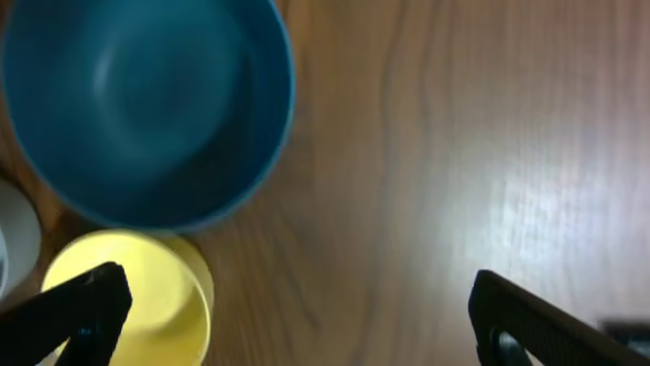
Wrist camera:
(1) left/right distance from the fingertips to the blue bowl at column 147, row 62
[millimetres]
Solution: left: 106 millimetres
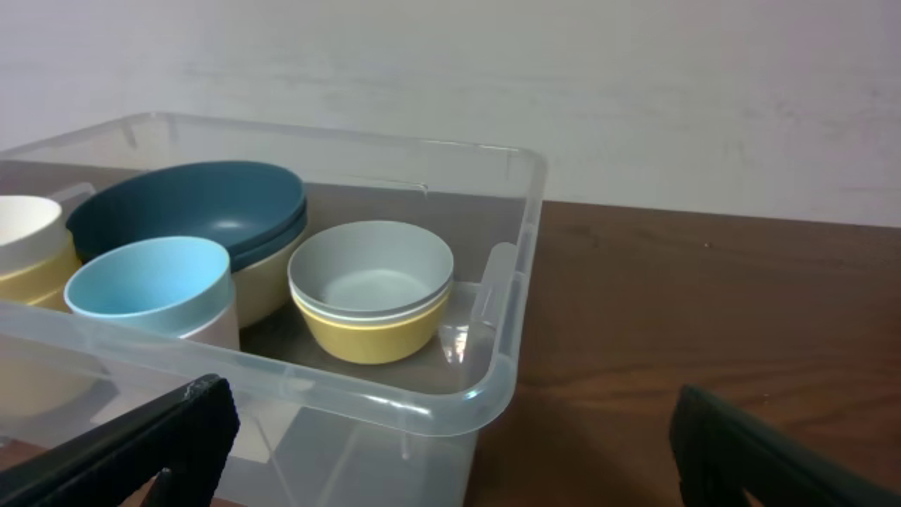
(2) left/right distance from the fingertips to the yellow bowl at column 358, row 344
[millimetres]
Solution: left: 60 millimetres
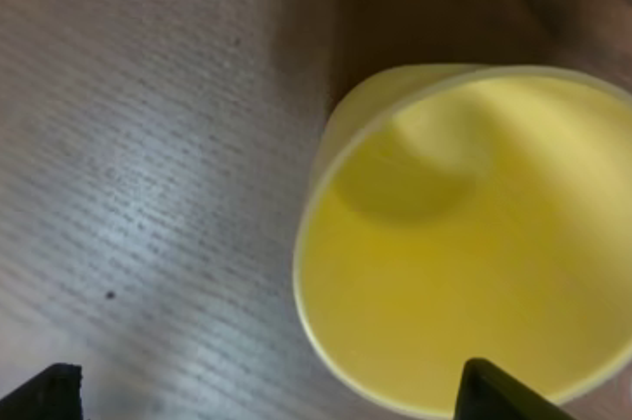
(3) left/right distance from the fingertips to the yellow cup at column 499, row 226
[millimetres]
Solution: right: 71 millimetres
